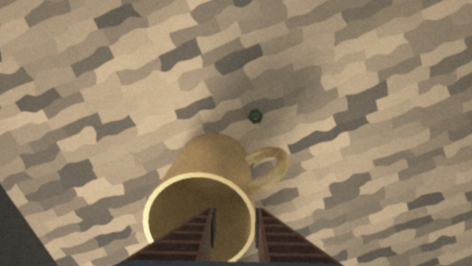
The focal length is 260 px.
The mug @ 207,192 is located 5.4 inches from the end effector's fingertips.
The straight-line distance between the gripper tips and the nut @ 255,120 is 5.0 inches.
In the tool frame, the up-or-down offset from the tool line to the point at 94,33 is 4.4 inches up.
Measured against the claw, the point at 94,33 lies left.
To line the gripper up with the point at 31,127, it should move 8.1 inches left and 0.9 inches up.
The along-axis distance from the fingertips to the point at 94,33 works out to 5.0 inches.
